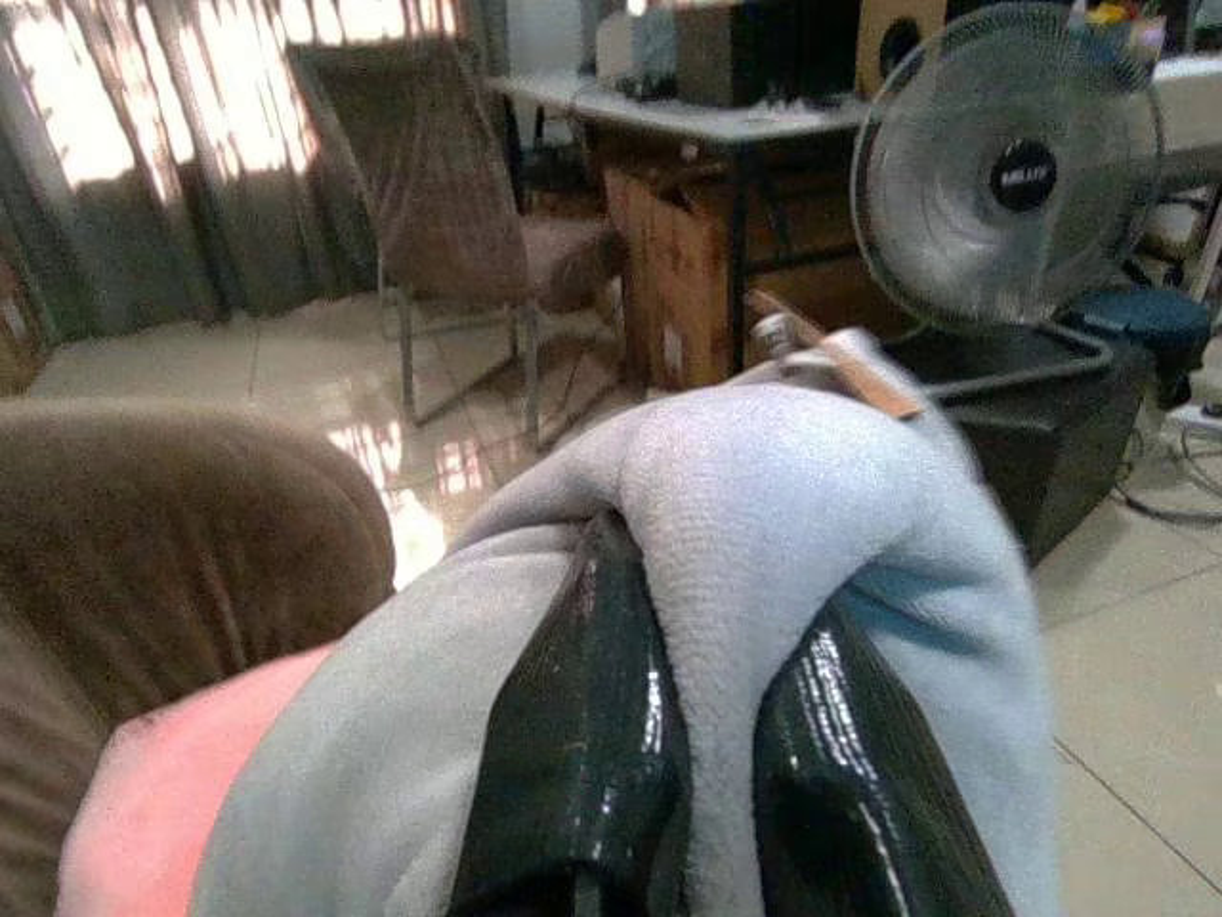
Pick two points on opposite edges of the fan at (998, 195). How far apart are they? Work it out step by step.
Physical span ≈ 40.3 cm
Endpoints: (854, 223), (1158, 166)
Span in the image = sqrt((1158 - 854)^2 + (223 - 166)^2) = 309 px
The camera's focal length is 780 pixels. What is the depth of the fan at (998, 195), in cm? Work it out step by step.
Depth = focal length * physical span / span in the image = 780 * 40.3 / 309 = 101.7 cm
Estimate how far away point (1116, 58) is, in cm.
100.3
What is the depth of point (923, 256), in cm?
105.9
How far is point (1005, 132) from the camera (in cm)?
102.7
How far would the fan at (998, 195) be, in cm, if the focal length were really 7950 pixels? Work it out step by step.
Depth = focal length * physical span / span in the image = 7950 * 40.3 / 309 = 1036.8 cm
